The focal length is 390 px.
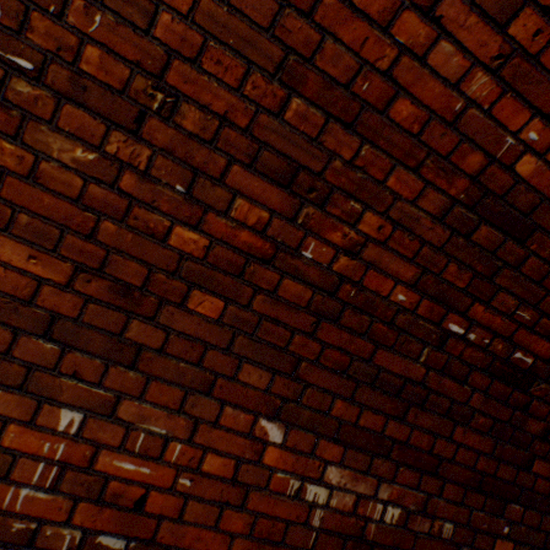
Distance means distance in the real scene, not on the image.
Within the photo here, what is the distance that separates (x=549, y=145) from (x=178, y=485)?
1863mm

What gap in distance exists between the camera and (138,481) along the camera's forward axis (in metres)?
1.36

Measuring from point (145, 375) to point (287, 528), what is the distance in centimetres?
90

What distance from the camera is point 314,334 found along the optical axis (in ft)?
5.42

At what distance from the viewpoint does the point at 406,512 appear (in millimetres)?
1907

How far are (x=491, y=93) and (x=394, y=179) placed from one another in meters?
0.40

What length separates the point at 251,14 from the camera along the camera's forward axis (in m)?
1.20

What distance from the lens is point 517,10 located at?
1311 millimetres

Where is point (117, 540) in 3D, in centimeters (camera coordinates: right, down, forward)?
(-56, 95, 131)

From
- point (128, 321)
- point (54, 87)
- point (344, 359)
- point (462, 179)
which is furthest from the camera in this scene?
point (344, 359)

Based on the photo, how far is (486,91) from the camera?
144cm

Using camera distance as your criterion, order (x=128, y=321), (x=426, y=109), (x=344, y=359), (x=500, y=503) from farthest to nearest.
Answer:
(x=500, y=503) → (x=344, y=359) → (x=426, y=109) → (x=128, y=321)

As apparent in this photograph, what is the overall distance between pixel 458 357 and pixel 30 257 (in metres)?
1.86

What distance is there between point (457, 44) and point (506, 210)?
0.69 meters

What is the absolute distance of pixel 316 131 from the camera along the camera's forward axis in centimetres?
140

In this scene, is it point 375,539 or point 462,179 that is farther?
point 375,539

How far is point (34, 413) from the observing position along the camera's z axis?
122 centimetres

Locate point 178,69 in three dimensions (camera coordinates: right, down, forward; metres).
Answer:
(-0.31, -0.64, 1.22)

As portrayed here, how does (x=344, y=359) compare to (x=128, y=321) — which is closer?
(x=128, y=321)

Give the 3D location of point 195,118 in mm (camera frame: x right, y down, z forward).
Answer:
(-267, -512, 1286)

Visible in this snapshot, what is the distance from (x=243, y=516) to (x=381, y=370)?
2.78 ft

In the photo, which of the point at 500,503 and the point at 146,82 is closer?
the point at 146,82

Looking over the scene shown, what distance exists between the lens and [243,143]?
1.35 meters
